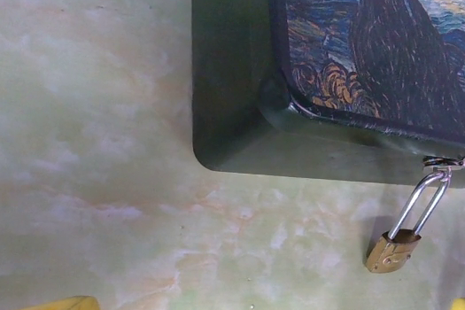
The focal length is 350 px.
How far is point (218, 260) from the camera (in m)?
0.174
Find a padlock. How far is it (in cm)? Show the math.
Location: (396, 244)
Edge pixels: (378, 272), (448, 168)
Size in the image = √((448 − 378)² + (272 − 168)²) = 125 px
Real size ≈ 7.6 cm
Depth = focal length × real size ÷ size in the image = 350 × 7.6 ÷ 125 = 21.3 cm
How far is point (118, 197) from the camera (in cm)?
15.6
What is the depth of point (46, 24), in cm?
15.4
